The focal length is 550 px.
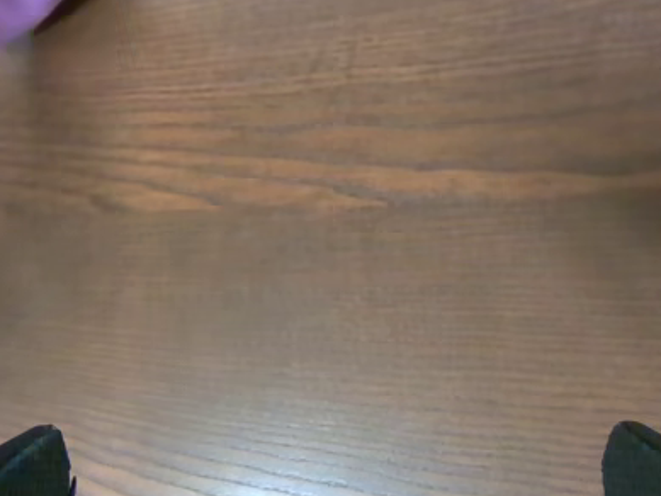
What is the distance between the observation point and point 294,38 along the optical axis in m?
0.364

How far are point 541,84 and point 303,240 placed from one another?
6.23 inches

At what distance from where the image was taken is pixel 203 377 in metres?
0.322

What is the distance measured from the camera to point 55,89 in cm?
42.3

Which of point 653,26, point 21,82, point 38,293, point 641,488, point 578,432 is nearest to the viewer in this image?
point 641,488

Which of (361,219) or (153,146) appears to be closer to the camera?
(361,219)

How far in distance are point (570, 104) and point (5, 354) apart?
1.275 ft

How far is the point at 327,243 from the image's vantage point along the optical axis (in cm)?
31.9

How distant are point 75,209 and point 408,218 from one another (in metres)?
0.236

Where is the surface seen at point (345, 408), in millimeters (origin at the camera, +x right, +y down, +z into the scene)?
(8, 85, 290)

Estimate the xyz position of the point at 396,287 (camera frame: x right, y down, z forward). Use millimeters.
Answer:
(36, 22, 300)

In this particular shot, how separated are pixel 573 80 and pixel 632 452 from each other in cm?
26.2

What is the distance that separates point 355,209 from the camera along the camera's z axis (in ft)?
1.047

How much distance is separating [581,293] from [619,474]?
19.8 cm

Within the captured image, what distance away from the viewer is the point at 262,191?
0.342 metres

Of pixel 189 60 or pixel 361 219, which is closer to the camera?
pixel 361 219

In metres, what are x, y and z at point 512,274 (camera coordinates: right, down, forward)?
(0.093, 0.014, 0.283)

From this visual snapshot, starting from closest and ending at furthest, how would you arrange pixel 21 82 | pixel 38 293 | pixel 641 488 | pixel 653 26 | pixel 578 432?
1. pixel 641 488
2. pixel 578 432
3. pixel 653 26
4. pixel 38 293
5. pixel 21 82

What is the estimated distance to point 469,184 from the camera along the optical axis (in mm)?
302

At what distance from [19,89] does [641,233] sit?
447mm

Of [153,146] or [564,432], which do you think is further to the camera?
[153,146]

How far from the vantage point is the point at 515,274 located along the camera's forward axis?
0.925 ft

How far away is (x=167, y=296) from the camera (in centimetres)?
34.4
